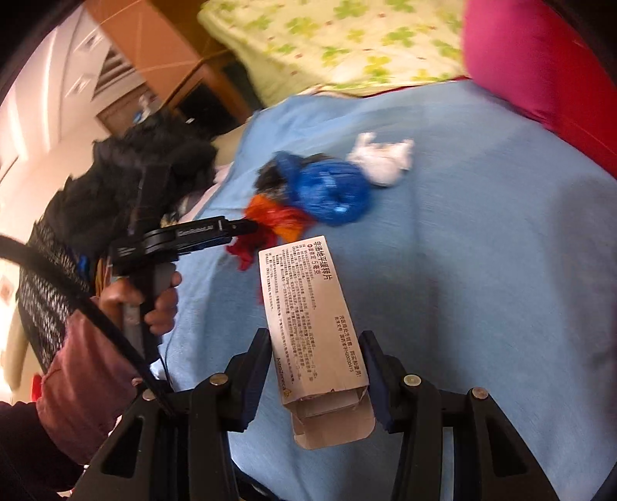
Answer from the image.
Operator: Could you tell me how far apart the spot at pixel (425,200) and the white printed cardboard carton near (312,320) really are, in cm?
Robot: About 16.7 cm
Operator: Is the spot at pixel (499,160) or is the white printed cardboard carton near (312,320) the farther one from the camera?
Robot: The spot at pixel (499,160)
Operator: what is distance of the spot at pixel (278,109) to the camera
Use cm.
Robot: About 56.8 cm
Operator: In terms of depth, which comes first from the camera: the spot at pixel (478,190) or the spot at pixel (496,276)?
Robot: The spot at pixel (496,276)
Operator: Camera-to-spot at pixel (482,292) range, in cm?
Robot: About 13.2 cm
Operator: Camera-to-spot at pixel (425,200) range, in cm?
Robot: About 20.1 cm
